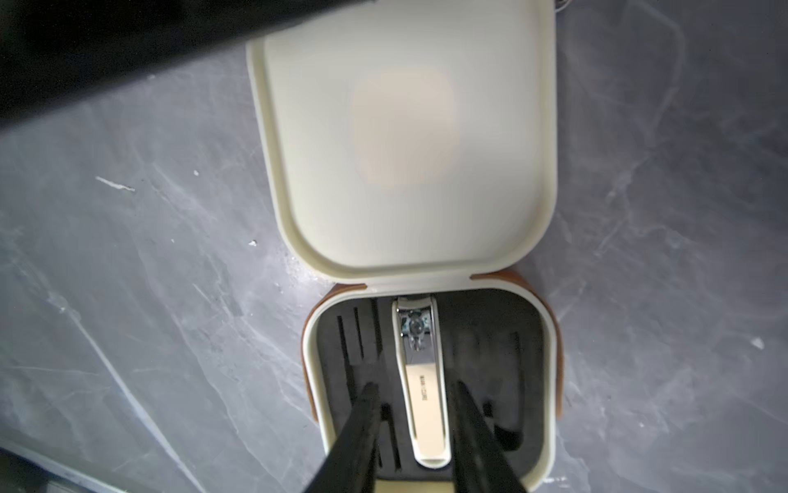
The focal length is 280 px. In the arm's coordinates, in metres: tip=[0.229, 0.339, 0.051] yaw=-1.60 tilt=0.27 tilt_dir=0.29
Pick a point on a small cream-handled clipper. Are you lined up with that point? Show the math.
Small cream-handled clipper: pixel (417, 331)
Going straight down, the gripper lands at: (406, 354)
Offset right in the image ≈ 0.005 m
Offset up in the image ≈ 0.010 m
Image right, in the arm's axes = (cos(yaw), sin(yaw)) = (cos(-1.60), sin(-1.60)) = (-0.029, -1.000)
Image up, in the arm's axes = (-sin(yaw), cos(yaw)) = (1.000, -0.029)
Move = offset right · image right + offset up · image up = 0.005 · (-0.029, -1.000) + 0.010 · (1.000, -0.029) = (0.010, -0.005) m
Target = tip + move = (0.229, 0.339) + (0.010, -0.005) = (0.239, 0.334) m
Distance to move = √(0.010² + (-0.005)²) = 0.011 m
Lined up (within 0.02 m)? 0.011 < 0.02, so yes
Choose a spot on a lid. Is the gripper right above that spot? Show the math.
Lid: pixel (406, 93)
Going straight down, the gripper lands at: (406, 354)
Offset right in the image ≈ -0.002 m
Offset up in the image ≈ 0.100 m
Image right, in the arm's axes = (cos(yaw), sin(yaw)) = (cos(-1.60), sin(-1.60)) = (-0.029, -1.000)
Image up, in the arm's axes = (-sin(yaw), cos(yaw)) = (1.000, -0.029)
Move = offset right · image right + offset up · image up = -0.002 · (-0.029, -1.000) + 0.100 · (1.000, -0.029) = (0.100, -0.001) m
Target = tip + move = (0.229, 0.339) + (0.100, -0.001) = (0.329, 0.338) m
Distance to move = √(0.100² + (-0.001)²) = 0.100 m
Lined up (within 0.02 m)? 0.100 ≥ 0.02, so no
